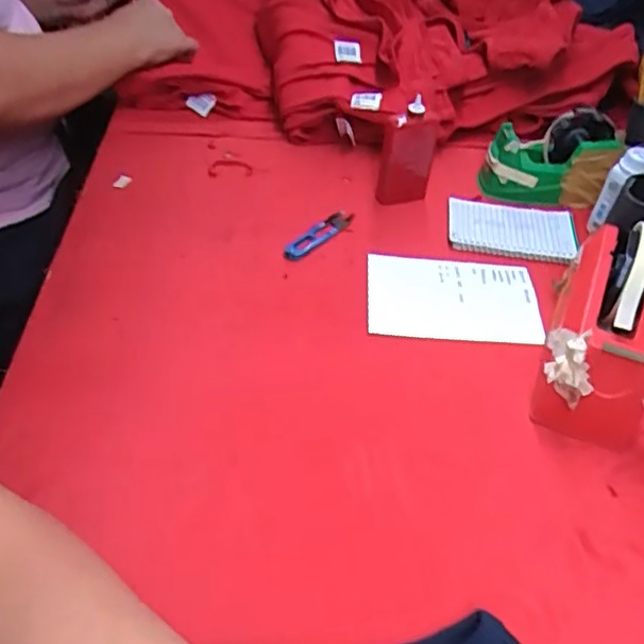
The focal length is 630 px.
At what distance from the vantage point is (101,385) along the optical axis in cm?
51.0

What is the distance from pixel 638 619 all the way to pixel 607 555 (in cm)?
4.3

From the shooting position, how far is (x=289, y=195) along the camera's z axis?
2.276ft

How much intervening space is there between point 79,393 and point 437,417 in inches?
11.28

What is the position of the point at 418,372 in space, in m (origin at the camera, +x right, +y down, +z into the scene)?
(0.083, 0.044, 0.550)

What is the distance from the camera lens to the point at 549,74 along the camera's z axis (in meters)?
0.81

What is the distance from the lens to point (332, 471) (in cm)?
46.9

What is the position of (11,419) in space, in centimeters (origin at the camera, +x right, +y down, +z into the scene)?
(-23.5, 7.4, 48.0)

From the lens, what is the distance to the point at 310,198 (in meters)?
0.71

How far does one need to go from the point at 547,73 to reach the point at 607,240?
356mm

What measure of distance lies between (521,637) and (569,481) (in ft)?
0.41

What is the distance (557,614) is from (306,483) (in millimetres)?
185

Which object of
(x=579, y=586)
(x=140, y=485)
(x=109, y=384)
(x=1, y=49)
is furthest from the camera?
(x=1, y=49)

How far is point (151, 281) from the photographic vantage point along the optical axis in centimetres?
60.0

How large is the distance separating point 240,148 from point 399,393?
1.297ft

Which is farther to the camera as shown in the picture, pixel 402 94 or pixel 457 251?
pixel 402 94

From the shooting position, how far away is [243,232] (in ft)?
2.13

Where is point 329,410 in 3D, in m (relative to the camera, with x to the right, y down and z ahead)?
(0.006, 0.071, 0.507)

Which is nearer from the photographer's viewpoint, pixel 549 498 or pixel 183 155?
pixel 549 498

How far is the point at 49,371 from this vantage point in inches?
20.21

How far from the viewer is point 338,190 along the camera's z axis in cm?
72.2

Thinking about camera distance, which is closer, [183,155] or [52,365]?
[52,365]

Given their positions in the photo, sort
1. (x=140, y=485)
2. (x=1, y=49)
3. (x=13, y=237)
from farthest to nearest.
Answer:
(x=13, y=237) → (x=1, y=49) → (x=140, y=485)
